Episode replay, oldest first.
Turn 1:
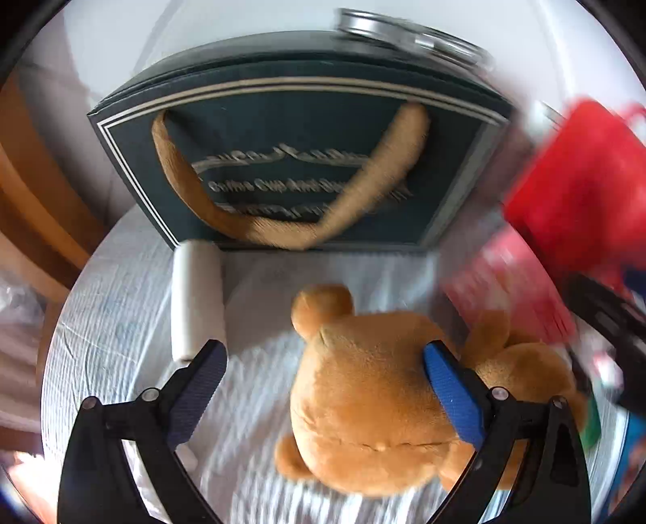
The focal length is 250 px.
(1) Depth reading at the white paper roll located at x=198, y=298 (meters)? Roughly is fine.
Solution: 0.15
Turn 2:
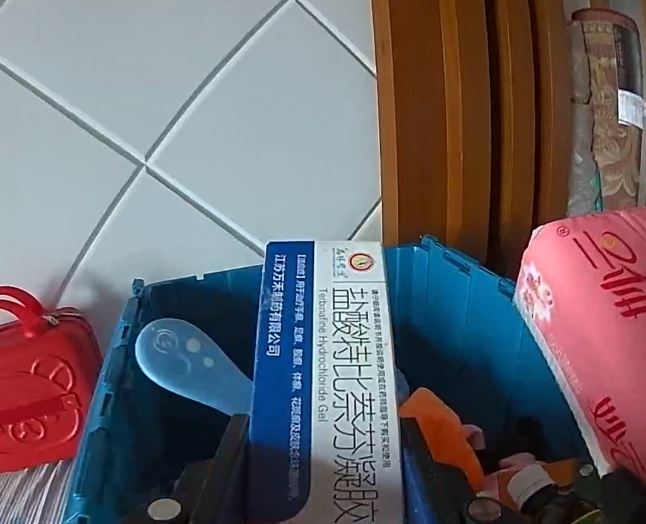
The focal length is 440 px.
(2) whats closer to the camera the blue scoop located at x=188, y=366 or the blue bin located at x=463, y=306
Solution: blue scoop
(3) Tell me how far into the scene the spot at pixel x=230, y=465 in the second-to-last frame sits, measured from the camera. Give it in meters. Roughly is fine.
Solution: 0.13
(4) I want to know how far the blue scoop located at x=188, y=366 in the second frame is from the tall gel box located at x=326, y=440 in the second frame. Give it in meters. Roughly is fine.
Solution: 0.20
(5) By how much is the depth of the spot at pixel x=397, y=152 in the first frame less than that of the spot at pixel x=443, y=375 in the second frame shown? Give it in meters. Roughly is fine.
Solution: 0.39
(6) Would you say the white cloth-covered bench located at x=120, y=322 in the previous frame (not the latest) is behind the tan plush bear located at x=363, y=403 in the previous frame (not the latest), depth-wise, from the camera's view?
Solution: yes
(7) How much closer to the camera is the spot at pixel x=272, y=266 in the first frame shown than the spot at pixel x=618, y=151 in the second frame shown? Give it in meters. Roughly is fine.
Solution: 0.69
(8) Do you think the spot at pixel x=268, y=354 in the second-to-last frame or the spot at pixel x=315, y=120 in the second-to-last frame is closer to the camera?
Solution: spot at pixel x=315, y=120 in the second-to-last frame
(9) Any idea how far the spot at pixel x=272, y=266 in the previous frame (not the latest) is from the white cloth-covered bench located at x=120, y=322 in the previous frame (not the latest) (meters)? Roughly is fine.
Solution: 0.16
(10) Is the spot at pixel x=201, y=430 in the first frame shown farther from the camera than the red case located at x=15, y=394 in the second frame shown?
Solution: no
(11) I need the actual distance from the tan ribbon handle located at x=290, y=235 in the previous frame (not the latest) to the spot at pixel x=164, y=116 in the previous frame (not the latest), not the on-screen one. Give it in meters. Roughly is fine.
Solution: 0.11
